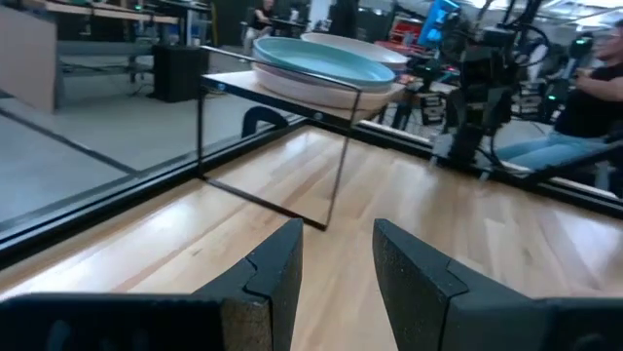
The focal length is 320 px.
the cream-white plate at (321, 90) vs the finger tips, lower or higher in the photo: Higher.
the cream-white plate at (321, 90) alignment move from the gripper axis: Left 2 millimeters, up 29 millimeters.
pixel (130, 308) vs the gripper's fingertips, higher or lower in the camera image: Lower.
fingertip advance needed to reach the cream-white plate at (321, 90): 249 millimeters.
